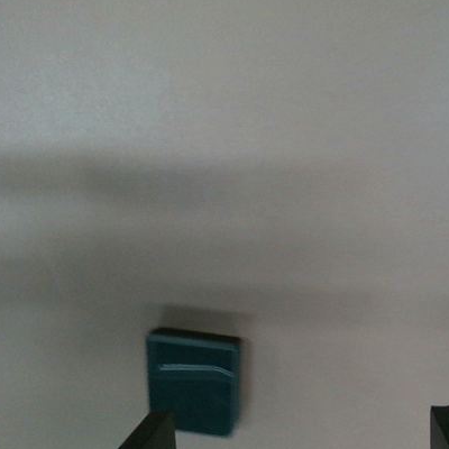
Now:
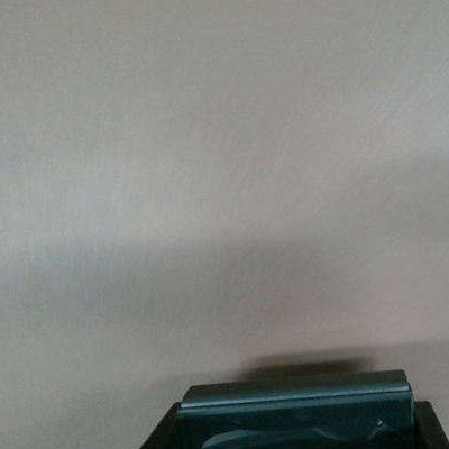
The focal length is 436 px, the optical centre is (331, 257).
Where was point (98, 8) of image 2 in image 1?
[146, 97]
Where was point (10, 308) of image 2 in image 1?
[82, 235]
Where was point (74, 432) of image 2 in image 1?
[103, 303]
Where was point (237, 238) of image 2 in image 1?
[197, 226]
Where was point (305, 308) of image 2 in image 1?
[226, 269]
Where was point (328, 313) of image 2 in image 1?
[236, 274]
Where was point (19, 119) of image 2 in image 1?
[100, 143]
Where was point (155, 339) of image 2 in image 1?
[149, 267]
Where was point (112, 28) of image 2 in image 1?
[152, 108]
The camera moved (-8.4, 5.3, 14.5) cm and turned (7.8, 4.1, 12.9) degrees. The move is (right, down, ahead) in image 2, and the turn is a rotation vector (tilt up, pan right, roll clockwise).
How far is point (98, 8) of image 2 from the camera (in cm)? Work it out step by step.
In image 1: (146, 97)
Lens distortion: small
With the camera's turn undone = (146, 97) rotated by (-7.8, -4.1, -12.9) degrees = (90, 205)
Parallax in y = 205 − 8 = 197 px
Pixels from centre = 205 − 257 = -52 px
Depth = (focal length × move down − pixels from centre × move ahead) / parallax = (436 × 5.3 − (-52) × 14.5) / 197 = (2310.8 − (-754)) / 197 = 3064.8 / 197 = 15.6 cm
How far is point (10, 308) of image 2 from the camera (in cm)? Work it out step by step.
In image 1: (82, 235)
Lens distortion: too large to triangulate
Depth ≈ 17.0 cm
